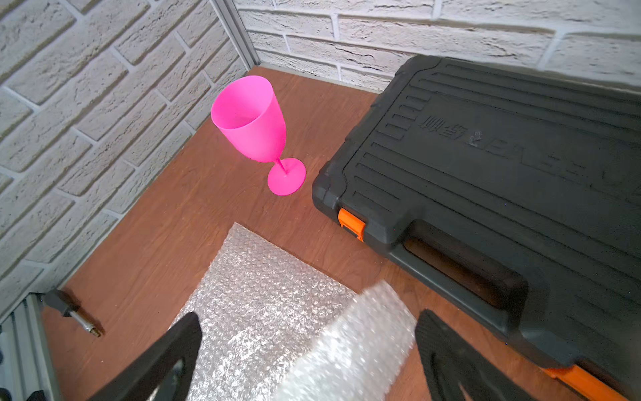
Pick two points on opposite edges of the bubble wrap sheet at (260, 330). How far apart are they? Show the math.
Real size: about 30.5 cm
Edge pixels: (187, 301), (391, 383)
Size in pixels = sqrt((391 - 187)^2 + (383 - 301)^2) = 220 px
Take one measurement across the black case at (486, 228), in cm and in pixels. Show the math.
Real size: about 28.0 cm
Edge pixels: (470, 315), (517, 73)
Size in pixels = sqrt((517 - 470)^2 + (315 - 73)^2) = 247 px
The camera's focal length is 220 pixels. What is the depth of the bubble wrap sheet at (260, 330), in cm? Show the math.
Depth = focal length * real size / size in pixels = 220 * 30.5 / 220 = 30.5 cm
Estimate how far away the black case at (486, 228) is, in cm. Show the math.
Depth = focal length * real size / size in pixels = 220 * 28.0 / 247 = 24.9 cm
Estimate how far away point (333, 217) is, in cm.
30.7
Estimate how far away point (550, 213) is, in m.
0.207
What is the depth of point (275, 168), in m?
0.424
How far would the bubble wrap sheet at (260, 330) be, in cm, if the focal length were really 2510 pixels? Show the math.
Depth = focal length * real size / size in pixels = 2510 * 30.5 / 220 = 348.0 cm
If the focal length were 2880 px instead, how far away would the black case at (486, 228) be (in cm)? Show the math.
Depth = focal length * real size / size in pixels = 2880 * 28.0 / 247 = 326.5 cm
